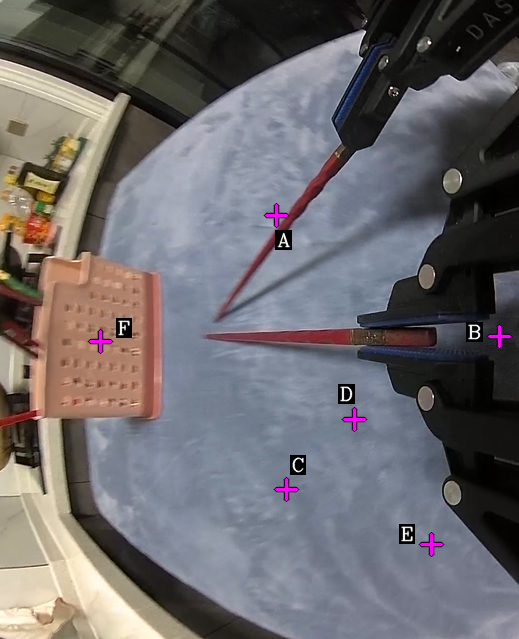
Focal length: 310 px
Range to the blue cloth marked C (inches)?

8.6 inches

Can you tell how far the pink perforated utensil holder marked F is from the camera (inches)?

11.8 inches

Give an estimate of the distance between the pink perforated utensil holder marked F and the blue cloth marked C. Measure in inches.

9.3 inches

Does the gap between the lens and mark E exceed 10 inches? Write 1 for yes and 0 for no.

0

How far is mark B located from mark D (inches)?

4.4 inches

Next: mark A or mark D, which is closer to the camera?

Mark D

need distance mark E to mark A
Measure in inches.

11.7 inches

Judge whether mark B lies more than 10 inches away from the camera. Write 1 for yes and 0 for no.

0

